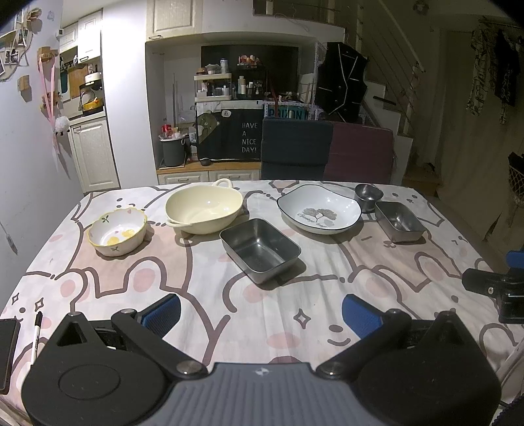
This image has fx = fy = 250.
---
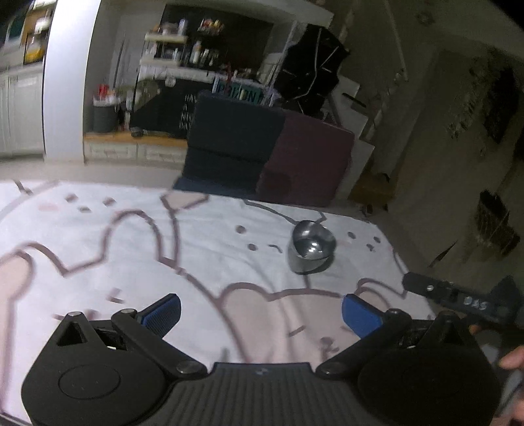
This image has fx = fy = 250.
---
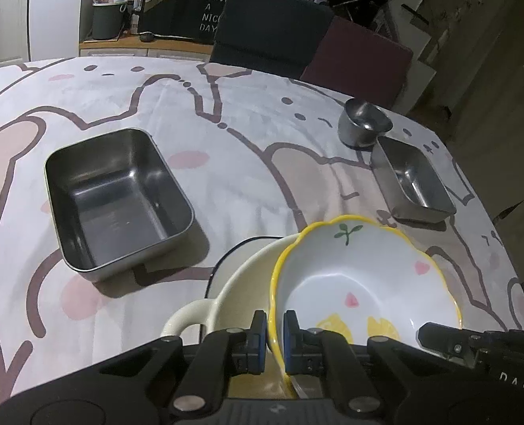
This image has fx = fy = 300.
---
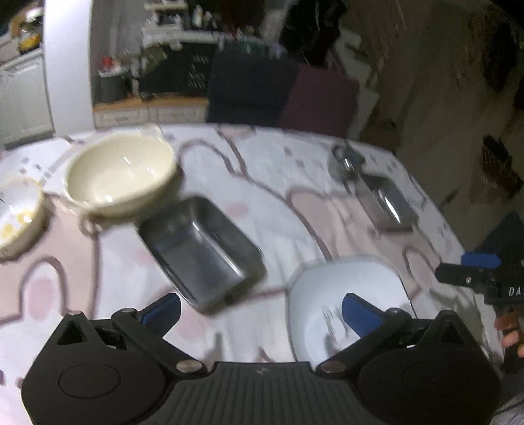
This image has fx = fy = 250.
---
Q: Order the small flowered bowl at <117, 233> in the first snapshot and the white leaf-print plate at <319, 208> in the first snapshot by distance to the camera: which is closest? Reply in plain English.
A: Depth-wise, of the small flowered bowl at <117, 233> in the first snapshot and the white leaf-print plate at <319, 208> in the first snapshot, the nearer is the small flowered bowl.
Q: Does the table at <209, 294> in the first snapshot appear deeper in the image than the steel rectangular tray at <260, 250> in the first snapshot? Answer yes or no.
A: No.
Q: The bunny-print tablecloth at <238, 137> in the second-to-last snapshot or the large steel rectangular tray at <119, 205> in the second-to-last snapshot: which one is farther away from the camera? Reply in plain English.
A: When the bunny-print tablecloth at <238, 137> in the second-to-last snapshot and the large steel rectangular tray at <119, 205> in the second-to-last snapshot are compared by camera distance, the farther is the bunny-print tablecloth.
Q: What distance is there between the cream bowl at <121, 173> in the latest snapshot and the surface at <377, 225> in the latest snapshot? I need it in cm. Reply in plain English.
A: The estimated distance from the surface at <377, 225> in the latest snapshot to the cream bowl at <121, 173> in the latest snapshot is 47.7 cm.
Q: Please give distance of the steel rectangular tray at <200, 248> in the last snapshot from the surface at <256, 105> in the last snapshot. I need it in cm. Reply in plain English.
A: A straight line from the steel rectangular tray at <200, 248> in the last snapshot to the surface at <256, 105> in the last snapshot would be 100.5 cm long.
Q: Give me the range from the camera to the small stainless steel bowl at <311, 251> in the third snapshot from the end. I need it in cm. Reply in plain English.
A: The z-distance from the camera to the small stainless steel bowl at <311, 251> in the third snapshot from the end is 46.2 cm.
